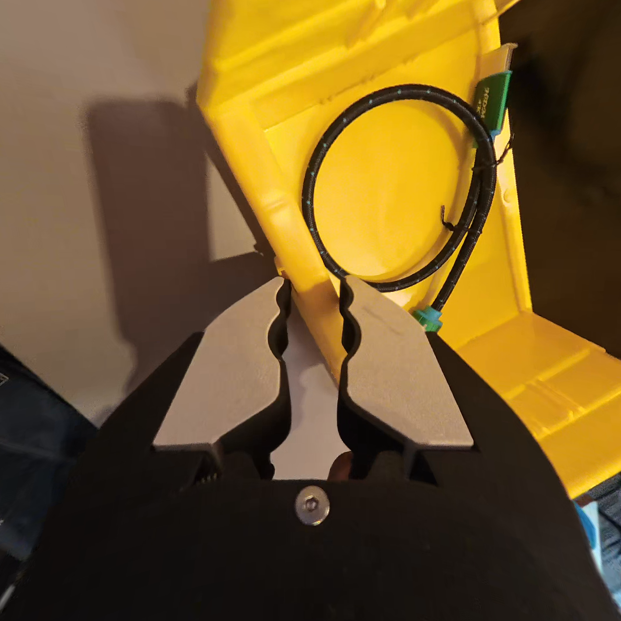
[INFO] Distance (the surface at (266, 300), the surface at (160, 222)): 8 centimeters
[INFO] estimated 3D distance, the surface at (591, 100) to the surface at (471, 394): 16 centimeters
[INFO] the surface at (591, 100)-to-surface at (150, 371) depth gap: 5 centimeters
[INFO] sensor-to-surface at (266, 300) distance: 11 centimeters
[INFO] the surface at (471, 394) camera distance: 7 centimeters
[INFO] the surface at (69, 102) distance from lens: 13 centimeters
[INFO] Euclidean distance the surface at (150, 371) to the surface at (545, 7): 27 centimeters
